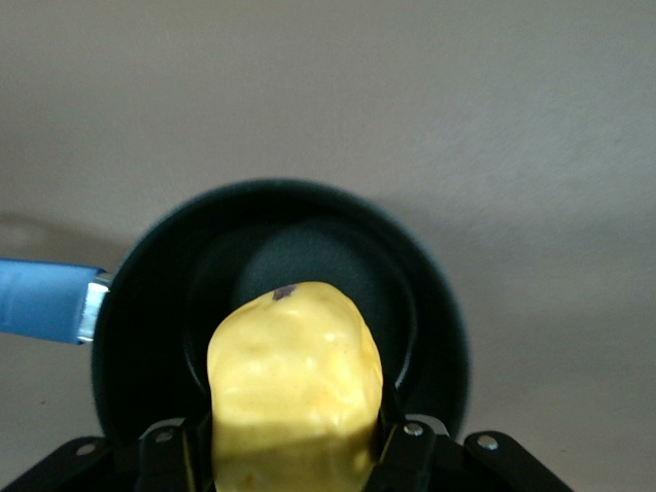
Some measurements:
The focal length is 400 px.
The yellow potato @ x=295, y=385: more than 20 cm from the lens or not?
no

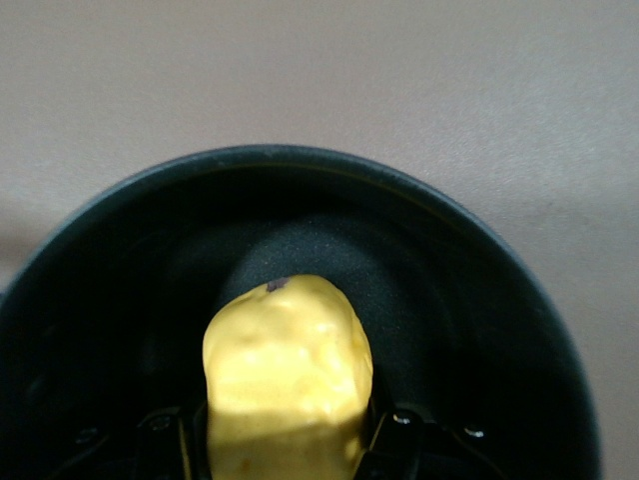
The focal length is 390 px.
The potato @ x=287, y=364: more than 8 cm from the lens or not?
yes

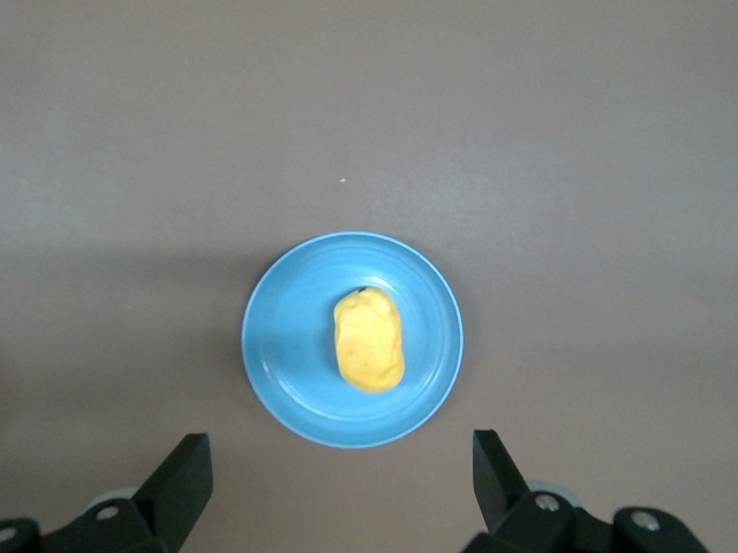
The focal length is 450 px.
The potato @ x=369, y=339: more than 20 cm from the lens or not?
yes

